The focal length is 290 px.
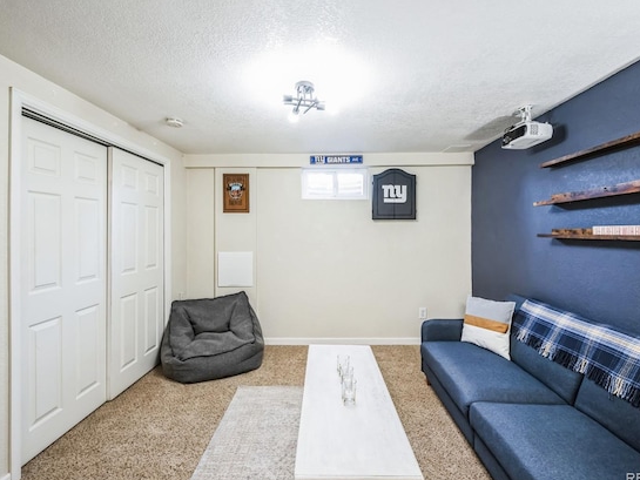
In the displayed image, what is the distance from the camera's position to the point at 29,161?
74.0 inches

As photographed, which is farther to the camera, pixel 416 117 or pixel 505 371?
pixel 416 117

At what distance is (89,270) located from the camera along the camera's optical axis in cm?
234

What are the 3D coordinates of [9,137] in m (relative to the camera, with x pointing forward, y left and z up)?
(1.68, 1.75, 0.58)

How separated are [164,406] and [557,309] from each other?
3.20 meters

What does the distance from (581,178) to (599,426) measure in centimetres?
156

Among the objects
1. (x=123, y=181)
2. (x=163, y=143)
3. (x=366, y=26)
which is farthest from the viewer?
(x=163, y=143)

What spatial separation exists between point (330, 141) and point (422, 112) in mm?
1088

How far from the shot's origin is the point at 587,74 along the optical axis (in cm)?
177

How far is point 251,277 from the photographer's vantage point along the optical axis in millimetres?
3755

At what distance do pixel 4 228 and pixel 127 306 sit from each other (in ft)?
4.18

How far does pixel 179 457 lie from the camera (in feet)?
6.21

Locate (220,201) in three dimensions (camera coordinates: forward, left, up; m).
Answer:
(3.78, 1.29, 0.50)

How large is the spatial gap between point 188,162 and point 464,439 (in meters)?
3.97

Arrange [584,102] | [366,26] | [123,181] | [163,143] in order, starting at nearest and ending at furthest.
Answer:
[366,26]
[584,102]
[123,181]
[163,143]

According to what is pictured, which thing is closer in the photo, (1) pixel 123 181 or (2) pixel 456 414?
(2) pixel 456 414

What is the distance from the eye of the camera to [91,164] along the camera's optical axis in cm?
234

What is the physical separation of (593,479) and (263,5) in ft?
7.93

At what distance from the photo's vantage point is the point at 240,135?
300 centimetres

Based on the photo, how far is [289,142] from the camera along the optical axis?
10.6 feet

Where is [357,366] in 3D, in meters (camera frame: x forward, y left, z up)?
(2.22, -0.29, -0.97)

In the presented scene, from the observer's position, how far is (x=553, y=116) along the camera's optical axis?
89.7 inches

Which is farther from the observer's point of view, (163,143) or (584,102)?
(163,143)
